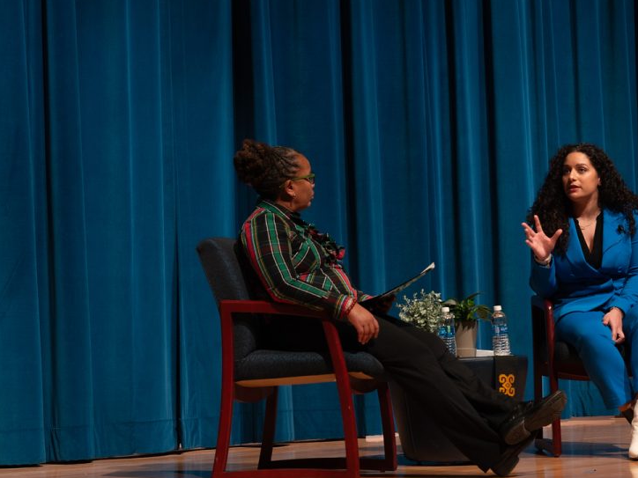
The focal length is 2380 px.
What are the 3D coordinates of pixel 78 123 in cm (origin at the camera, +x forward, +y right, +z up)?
(915, -92, 44)

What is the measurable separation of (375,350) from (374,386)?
470mm

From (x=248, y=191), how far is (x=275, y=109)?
15.2 inches

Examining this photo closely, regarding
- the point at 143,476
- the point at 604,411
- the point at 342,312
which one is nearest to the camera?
the point at 342,312

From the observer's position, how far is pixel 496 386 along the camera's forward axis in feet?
26.4

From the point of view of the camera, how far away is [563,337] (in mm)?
7770

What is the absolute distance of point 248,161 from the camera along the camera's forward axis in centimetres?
705

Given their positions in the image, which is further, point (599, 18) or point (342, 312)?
point (599, 18)

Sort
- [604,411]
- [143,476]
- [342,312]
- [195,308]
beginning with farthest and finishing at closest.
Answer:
[604,411], [195,308], [143,476], [342,312]

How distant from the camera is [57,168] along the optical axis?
9.11 meters

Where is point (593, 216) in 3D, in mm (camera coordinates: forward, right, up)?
(8272, 957, 77)

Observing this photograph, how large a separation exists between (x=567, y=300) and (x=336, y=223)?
234cm

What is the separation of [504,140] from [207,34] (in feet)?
6.82

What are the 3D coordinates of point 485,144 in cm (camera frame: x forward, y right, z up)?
(1136, 80, 45)

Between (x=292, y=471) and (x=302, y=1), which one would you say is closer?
(x=292, y=471)

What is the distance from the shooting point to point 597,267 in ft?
26.5

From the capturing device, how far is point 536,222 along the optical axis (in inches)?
319

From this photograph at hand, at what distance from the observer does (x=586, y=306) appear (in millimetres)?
7878

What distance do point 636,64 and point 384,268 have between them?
2.55 metres

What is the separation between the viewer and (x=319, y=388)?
10106 millimetres

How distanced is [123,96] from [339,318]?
119 inches

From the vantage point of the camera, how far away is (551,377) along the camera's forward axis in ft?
25.5
